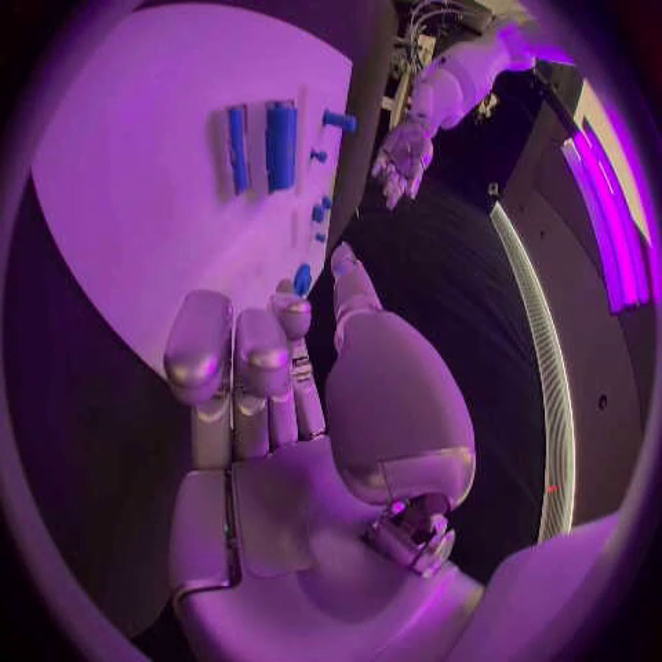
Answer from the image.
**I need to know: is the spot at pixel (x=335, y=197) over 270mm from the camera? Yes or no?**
Yes.

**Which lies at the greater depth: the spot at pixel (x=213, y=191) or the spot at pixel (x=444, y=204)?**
spot at pixel (x=444, y=204)

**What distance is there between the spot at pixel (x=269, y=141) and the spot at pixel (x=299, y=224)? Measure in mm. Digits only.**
177

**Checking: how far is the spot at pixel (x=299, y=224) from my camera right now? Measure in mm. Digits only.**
315

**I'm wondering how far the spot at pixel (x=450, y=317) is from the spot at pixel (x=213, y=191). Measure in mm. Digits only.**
1169

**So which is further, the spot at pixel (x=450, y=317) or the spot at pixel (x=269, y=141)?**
spot at pixel (x=450, y=317)

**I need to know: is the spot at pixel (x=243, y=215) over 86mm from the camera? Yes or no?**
Yes.

